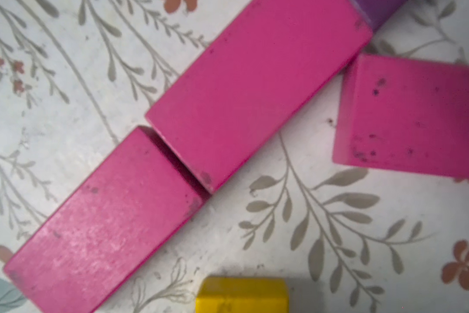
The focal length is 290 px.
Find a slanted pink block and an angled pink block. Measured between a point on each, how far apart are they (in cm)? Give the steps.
Slanted pink block: pixel (140, 195), depth ≈ 8.6 cm
Angled pink block: pixel (300, 32), depth ≈ 7.9 cm
Gap in the image plane ≈ 6.1 cm
Depth gap = 8.6 − 7.9 = 0.7 cm
Straight-line distance = √(gap in the image plane² + depth gap²) = √(6.1² + 0.7²) = 6.1 cm
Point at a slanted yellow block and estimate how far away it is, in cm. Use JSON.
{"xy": [239, 306], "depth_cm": 8.6}
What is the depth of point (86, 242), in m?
0.088
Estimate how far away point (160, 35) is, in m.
0.094
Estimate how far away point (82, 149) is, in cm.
9.9
